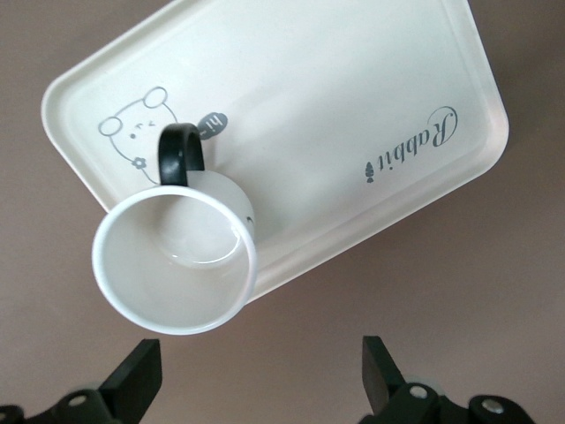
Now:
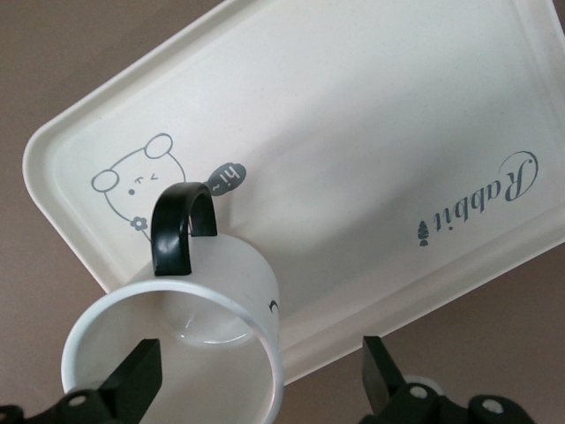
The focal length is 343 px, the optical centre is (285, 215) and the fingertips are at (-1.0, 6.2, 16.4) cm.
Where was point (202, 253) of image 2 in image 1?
[194, 179]
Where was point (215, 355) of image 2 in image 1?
[203, 271]
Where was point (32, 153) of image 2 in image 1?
[49, 100]
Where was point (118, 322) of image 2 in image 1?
[128, 234]
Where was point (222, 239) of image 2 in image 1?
[209, 172]
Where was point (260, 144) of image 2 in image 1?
[239, 97]
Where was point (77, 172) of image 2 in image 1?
[86, 118]
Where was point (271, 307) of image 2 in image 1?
[248, 220]
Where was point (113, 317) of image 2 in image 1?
[124, 226]
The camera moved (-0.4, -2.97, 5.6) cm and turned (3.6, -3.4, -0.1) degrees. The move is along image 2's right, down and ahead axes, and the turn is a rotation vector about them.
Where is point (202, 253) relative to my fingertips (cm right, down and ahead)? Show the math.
Same point in image 1: (194, 179)
Lens distortion: small
Corrected for the turn = (194, 179) rotated by (-3.6, 3.4, 0.1) degrees = (216, 201)
Parallax in y = 201 - 253 = -52 px
Pixels from centre = 201 - 215 = -14 px
Depth = (focal length × move down - pixels from centre × move ahead) / parallax = (343 × (-2.97) - (-14) × 5.6) / (-52) = (-1018.71 - (-78.4)) / (-52) = -940.31 / (-52) = 18.1 cm
Right of the camera = (x - centre x) × depth / focal length = (202 - 285) × 18.1 / 343 = -4.4 cm
Down from the camera = (y - centre y) × depth / focal length = (253 - 215) × 18.1 / 343 = 2.0 cm
From the fingertips = (right, down, depth) - fingertips = (-4.4, 2.0, 18.1) - (-1.0, 6.2, 16.4) = (-3.4, -4.2, 1.7) cm
Between the fingers? no
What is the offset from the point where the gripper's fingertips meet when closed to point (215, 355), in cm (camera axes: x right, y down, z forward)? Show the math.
Same point in image 1: (203, 271)
Lens distortion: small
Corrected for the turn = (203, 271) rotated by (-3.6, 3.4, 0.1) degrees = (223, 292)
Parallax in y = 292 - 355 = -63 px
Pixels from centre = 292 - 215 = 77 px
Depth = (focal length × move down - pixels from centre × move ahead) / parallax = (343 × (-2.97) - 77 × 5.6) / (-63) = (-1018.71 - 431.2) / (-63) = -1449.91 / (-63) = 23.0 cm
Right of the camera = (x - centre x) × depth / focal length = (215 - 285) × 23.0 / 343 = -4.7 cm
Down from the camera = (y - centre y) × depth / focal length = (355 - 215) × 23.0 / 343 = 9.4 cm
From the fingertips = (right, down, depth) - fingertips = (-4.7, 9.4, 23.0) - (-1.0, 6.2, 16.4) = (-3.7, 3.2, 6.6) cm
Between the fingers? no
